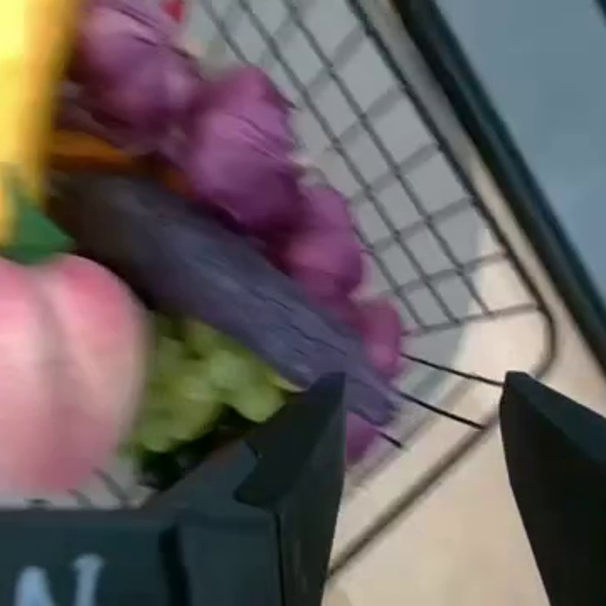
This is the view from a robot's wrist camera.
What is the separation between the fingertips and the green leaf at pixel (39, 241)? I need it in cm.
13.2
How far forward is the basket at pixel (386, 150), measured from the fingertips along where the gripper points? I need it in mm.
272
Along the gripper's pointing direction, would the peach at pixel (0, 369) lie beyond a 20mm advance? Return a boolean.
true
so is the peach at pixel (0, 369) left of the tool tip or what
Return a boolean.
true
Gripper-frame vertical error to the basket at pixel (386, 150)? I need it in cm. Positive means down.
-2.4
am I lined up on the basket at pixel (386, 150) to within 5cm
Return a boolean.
true
